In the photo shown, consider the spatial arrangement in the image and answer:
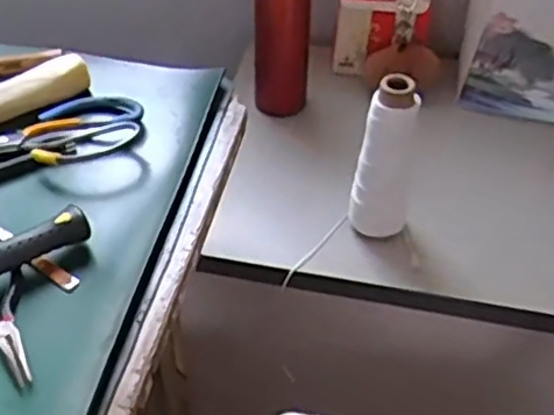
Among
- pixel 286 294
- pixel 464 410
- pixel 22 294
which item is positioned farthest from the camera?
pixel 464 410

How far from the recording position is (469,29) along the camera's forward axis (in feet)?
3.481

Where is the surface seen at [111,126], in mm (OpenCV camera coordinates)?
(-144, -71, 630)

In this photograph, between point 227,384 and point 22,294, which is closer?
point 22,294

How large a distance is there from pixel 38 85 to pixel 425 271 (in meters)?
0.419

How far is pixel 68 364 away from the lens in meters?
0.455

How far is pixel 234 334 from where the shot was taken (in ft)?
2.680

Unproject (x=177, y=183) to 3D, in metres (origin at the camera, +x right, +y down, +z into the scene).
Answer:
(-0.082, -0.020, 0.601)

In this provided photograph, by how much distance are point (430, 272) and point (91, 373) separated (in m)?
0.419

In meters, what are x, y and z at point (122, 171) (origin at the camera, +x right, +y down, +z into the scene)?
(-0.133, -0.031, 0.626)

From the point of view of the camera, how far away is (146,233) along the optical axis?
0.556 meters

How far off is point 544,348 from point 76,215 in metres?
0.487

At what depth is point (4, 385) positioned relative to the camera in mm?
450

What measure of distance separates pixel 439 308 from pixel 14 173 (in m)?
0.425

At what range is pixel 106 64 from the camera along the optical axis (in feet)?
2.364

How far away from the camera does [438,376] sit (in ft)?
2.701

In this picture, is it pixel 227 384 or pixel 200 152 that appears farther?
pixel 227 384

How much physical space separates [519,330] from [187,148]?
37.2 centimetres

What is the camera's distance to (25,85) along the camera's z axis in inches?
25.72

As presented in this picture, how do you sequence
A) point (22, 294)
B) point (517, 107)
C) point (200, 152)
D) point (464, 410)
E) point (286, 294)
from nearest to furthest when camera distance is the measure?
point (22, 294) < point (200, 152) < point (286, 294) < point (464, 410) < point (517, 107)

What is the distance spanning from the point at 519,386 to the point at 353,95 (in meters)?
0.398

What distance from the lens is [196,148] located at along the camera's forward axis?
0.641 m
